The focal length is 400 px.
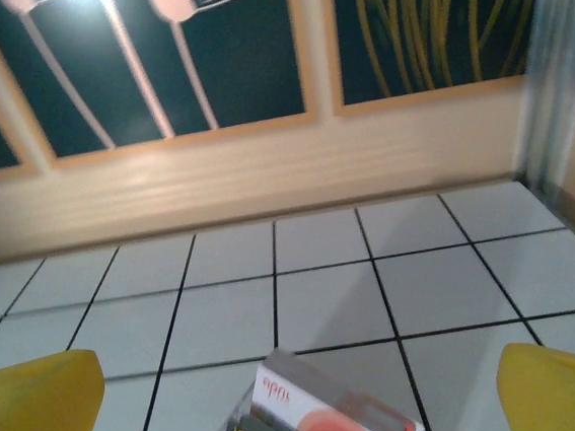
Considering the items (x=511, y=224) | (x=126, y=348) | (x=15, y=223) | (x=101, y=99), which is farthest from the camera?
(x=15, y=223)

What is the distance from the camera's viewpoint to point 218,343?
0.349m

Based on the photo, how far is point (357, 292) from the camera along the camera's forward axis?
0.372 meters

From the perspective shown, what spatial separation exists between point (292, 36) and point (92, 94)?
231 mm

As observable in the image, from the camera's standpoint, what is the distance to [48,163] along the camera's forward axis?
487 mm

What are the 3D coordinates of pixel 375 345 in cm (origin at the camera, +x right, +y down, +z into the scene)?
(7.1, 10.4, 32.0)

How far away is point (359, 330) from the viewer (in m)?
0.335

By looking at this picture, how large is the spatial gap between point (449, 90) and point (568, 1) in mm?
132

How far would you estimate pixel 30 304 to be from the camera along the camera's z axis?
0.439m

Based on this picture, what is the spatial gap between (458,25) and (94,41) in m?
0.386

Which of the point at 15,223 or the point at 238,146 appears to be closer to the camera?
the point at 238,146

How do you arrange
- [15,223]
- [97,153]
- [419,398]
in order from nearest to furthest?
1. [419,398]
2. [97,153]
3. [15,223]

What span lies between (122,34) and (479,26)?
0.378 m

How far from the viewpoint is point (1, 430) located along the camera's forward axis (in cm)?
6.3

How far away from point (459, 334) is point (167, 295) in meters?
0.279

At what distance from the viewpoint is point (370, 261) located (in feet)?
1.322

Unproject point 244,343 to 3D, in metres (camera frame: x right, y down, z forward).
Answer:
(-0.037, 0.110, 0.344)

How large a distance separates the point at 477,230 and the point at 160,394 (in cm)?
33.8

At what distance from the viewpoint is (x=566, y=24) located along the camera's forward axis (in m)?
0.406

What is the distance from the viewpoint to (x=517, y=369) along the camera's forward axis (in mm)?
84

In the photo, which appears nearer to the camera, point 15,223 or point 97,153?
point 97,153

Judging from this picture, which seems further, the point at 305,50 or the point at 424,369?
the point at 305,50

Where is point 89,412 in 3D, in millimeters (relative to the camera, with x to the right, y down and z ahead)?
(-44, 44, 88)
